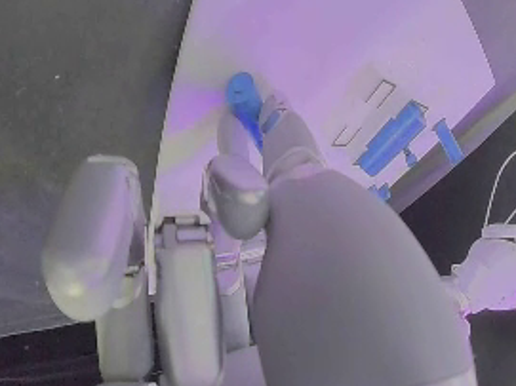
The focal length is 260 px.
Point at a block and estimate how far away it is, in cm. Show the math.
Position in the image: (393, 134)
Endpoints: (362, 170), (423, 109)
Size in pixels = √((423 - 362)² + (170 - 109)²) = 86 px
True size ≈ 6.1 cm
Distance from the camera = focal length × true size / size in pixels = 260 × 6.1 / 86 = 18.4 cm
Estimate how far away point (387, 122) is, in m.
0.18
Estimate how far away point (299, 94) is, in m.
0.14
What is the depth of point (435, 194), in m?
0.74
